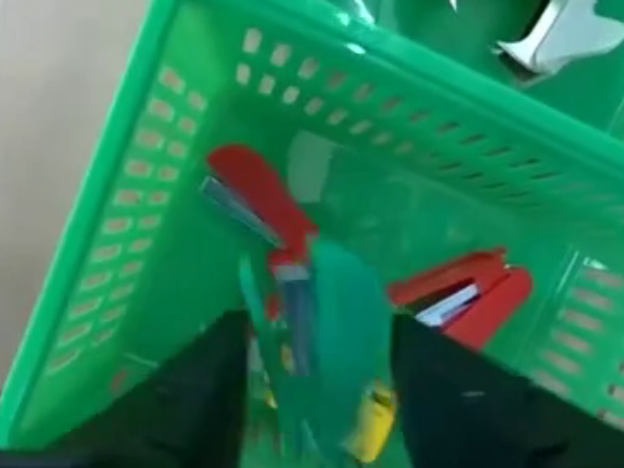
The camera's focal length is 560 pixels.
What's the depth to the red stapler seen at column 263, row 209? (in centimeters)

~15.6 cm

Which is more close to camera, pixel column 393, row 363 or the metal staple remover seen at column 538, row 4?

Pixel column 393, row 363

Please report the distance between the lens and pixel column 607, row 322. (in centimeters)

~16.7 cm

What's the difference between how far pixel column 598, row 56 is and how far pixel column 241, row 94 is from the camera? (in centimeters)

~2.4 cm

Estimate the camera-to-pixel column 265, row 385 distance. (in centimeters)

~16.0 cm

